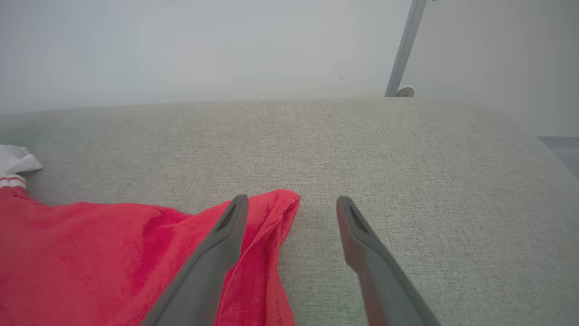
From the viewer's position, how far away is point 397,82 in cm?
49.8

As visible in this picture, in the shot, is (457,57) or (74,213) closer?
(74,213)

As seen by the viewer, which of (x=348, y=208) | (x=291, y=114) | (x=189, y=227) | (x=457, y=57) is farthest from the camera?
(x=457, y=57)

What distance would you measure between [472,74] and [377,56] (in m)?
0.30

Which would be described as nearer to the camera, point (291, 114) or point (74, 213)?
point (74, 213)

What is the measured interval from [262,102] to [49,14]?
0.41 meters

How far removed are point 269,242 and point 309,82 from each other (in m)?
0.39

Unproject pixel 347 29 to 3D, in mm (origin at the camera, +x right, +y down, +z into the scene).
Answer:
(106, -242, 401)

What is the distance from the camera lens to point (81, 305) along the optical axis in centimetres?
13.1

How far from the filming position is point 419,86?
1.852ft

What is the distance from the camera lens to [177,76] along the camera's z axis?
447mm

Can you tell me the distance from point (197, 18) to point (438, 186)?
43.5 cm

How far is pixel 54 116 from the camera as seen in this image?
332 millimetres

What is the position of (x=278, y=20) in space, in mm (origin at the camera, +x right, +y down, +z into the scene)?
(-18, -248, 385)

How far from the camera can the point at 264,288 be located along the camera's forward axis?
5.51 inches

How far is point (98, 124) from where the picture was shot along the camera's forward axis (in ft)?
0.98

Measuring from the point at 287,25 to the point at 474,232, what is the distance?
39.9cm

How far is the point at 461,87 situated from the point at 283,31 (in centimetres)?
49.3

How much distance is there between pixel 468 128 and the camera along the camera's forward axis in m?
0.28

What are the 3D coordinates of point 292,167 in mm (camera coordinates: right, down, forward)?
(4, 4, 224)

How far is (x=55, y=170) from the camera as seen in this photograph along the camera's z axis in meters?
0.24

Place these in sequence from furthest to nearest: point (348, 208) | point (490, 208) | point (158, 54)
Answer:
point (158, 54), point (490, 208), point (348, 208)

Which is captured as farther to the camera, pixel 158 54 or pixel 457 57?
pixel 457 57
